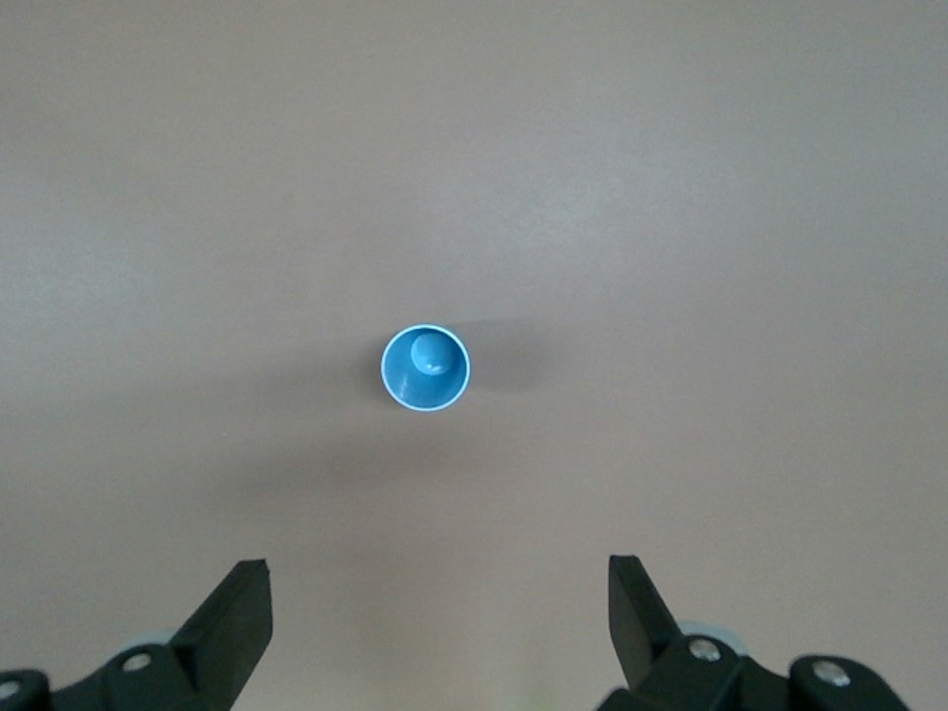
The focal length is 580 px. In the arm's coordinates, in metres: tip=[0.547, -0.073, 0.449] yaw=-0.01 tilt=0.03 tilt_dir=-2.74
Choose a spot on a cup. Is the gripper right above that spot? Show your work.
Cup: pixel (427, 371)
Where the gripper would land: (473, 360)
Offset right in the image ≈ -0.049 m
Offset up in the image ≈ -0.009 m
Image right, in the arm's axes = (cos(yaw), sin(yaw)) = (cos(-0.01), sin(-0.01)) = (1.000, -0.010)
Image up, in the arm's axes = (-sin(yaw), cos(yaw)) = (0.010, 1.000)
Move = offset right × image right + offset up × image up = -0.049 × (1.000, -0.010) + (-0.009) × (0.010, 1.000) = (-0.049, -0.009) m
Target = tip + move = (0.547, -0.073) + (-0.049, -0.009) = (0.498, -0.082) m
Length of the move = √((-0.049)² + (-0.009)²) = 0.050 m
Lined up (within 0.02 m)? 0.050 ≥ 0.02, so no
